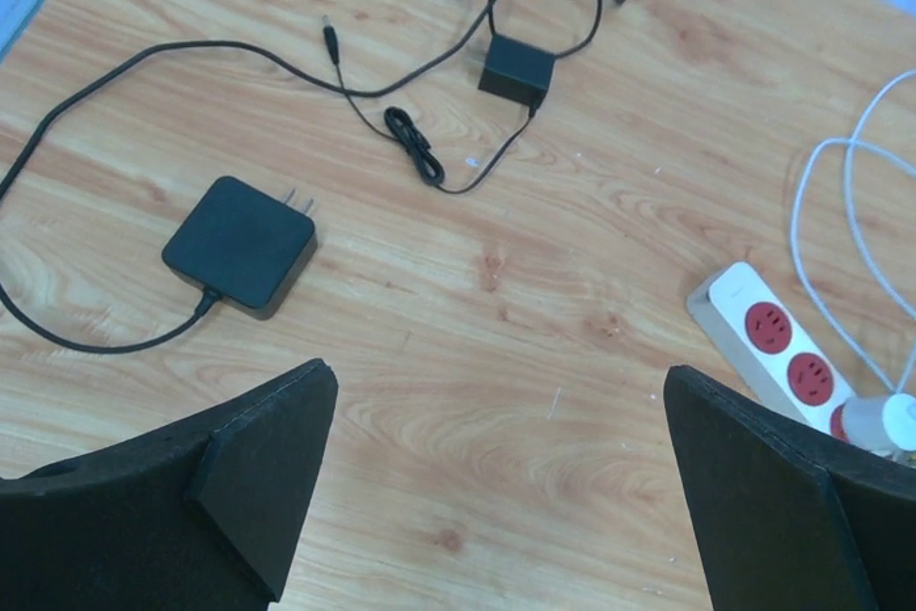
(1) If you had to nudge the white power strip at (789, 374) out of the gripper's reach, which direction, left or right, in the camera frame would you nudge it?
(A) right
(B) left
Solution: A
(2) Would it be wrong to say the black adapter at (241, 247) is in the right half of the picture?
(A) no
(B) yes
Solution: B
(3) Counting pixel rows from the top of the image, which of the black adapter or the white power strip has the lower row index?
(A) the black adapter
(B) the white power strip
Solution: A
(4) Rotate this image 180 degrees: would the black adapter then appear higher than the white power strip?
(A) no
(B) yes
Solution: A
(5) If the robot's leftward approach in the camera view was meant to end in line with the white power strip, which error did it make, stopped short or overshot?
(A) overshot
(B) stopped short
Solution: A
